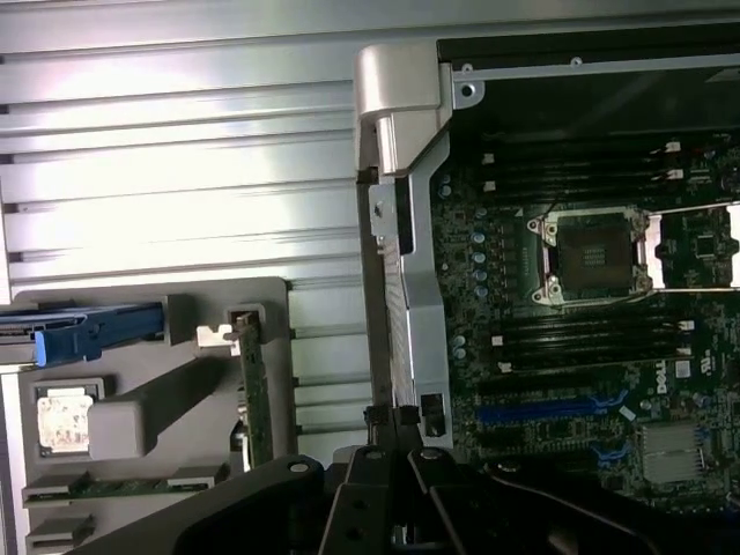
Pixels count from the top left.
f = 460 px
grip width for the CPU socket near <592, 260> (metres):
0.08
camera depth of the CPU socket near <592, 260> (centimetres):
35
